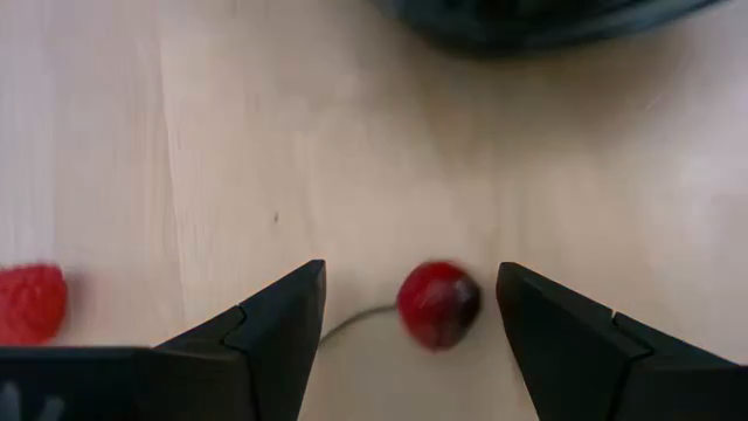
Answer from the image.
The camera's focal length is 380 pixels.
Measured side to side, is the dark red berry larger than 0.5 in? Return a boolean.
true
What is the Euclidean distance between the dark red berry at (436, 305) and the raspberry at (28, 301)? Use a full sentence.
Between the dark red berry and the raspberry, the distance is 5.2 in.
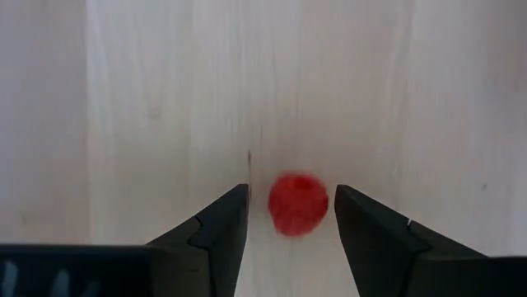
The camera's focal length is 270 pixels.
Measured side to side, is the small red berry larger than 2.4 in? Return a boolean.
false
